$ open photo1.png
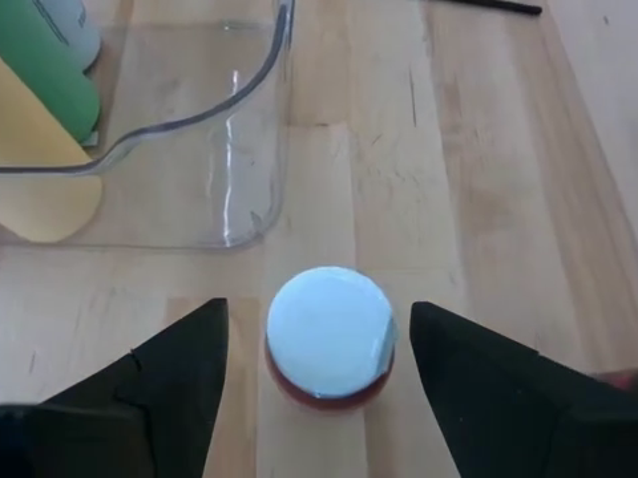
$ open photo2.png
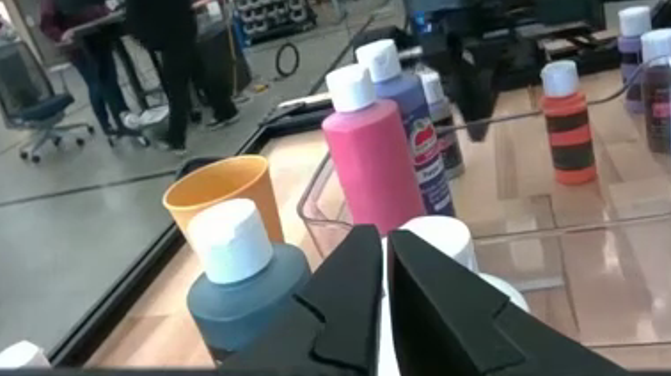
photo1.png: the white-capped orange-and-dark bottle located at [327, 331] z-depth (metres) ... 0.090
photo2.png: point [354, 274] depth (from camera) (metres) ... 0.085
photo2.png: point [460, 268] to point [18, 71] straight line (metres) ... 4.302
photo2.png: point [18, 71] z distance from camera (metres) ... 3.741
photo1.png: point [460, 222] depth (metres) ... 0.207
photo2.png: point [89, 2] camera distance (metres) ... 3.312
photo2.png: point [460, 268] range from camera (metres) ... 0.087
